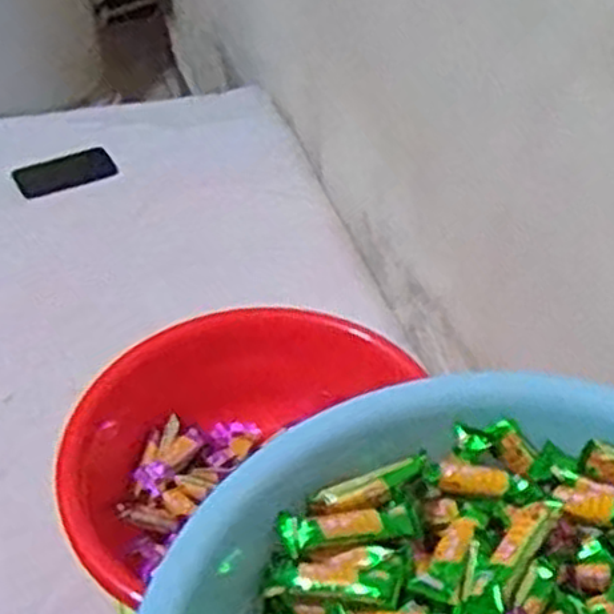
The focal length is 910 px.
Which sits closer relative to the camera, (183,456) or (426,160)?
(183,456)

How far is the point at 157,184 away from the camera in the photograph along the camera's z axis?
1.663m

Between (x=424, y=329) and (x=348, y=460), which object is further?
(x=424, y=329)

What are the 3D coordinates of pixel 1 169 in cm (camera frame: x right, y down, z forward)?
(-52.6, -23.2, 167.9)

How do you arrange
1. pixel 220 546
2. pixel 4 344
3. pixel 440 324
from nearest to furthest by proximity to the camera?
pixel 220 546
pixel 440 324
pixel 4 344

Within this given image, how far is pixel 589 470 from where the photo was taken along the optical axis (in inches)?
23.31

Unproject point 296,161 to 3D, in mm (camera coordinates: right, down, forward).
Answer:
(-16, -263, 1723)

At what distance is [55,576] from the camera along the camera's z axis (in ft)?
3.403

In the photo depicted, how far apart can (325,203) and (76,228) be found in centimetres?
42.6

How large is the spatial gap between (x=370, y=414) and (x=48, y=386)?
780 mm

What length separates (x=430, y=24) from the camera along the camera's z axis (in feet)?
3.943

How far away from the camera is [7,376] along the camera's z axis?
4.308ft

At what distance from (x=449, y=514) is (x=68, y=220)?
3.825 feet

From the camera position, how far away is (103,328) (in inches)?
55.88

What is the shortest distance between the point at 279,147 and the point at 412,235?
0.529 metres

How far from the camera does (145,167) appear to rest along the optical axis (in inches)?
66.83

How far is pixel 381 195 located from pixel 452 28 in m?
0.323

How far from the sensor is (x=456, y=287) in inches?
47.43

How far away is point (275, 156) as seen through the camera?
1.734 m

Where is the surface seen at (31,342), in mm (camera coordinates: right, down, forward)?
(-396, 56, 1361)

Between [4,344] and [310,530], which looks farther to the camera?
[4,344]

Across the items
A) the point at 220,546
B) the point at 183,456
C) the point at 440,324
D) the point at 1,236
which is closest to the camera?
the point at 220,546

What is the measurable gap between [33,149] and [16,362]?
19.52 inches
